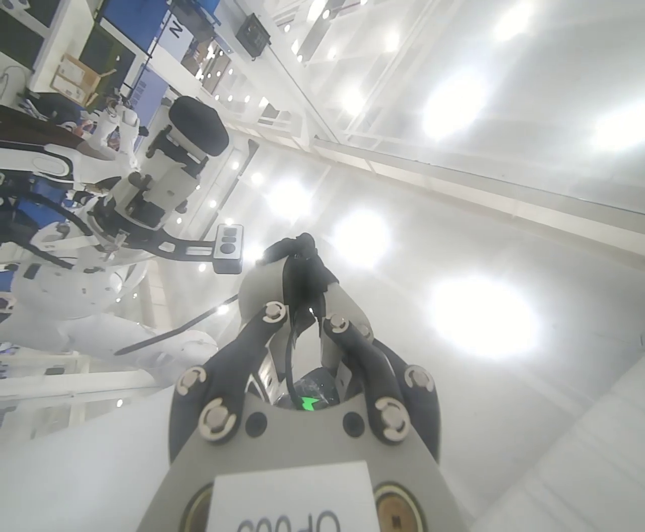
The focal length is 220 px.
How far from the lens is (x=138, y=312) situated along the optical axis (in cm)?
505.8

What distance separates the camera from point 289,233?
13.236ft

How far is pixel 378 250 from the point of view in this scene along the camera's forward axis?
2.71 m

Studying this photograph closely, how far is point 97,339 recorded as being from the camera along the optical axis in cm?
39.4

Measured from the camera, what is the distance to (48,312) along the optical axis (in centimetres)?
30.2

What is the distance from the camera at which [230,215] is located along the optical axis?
5865 mm

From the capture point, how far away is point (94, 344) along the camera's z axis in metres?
0.39
